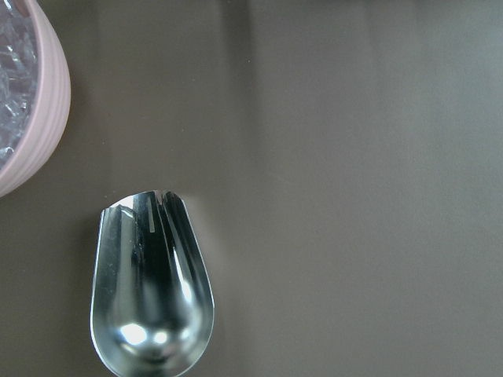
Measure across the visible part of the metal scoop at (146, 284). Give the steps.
Actual size ≈ 9.4 cm
Edges: (92, 284), (210, 284)
Size in pixels = 210 − 92 = 118 px
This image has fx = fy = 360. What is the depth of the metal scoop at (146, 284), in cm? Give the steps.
Depth = focal length × actual size ÷ size in pixels = 360 × 9.4 ÷ 118 = 28.7 cm
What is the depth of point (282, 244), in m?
0.312
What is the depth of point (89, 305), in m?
0.319
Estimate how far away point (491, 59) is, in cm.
30.7
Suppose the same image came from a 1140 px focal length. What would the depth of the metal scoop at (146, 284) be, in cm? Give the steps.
Depth = focal length × actual size ÷ size in pixels = 1140 × 9.4 ÷ 118 = 90.8 cm
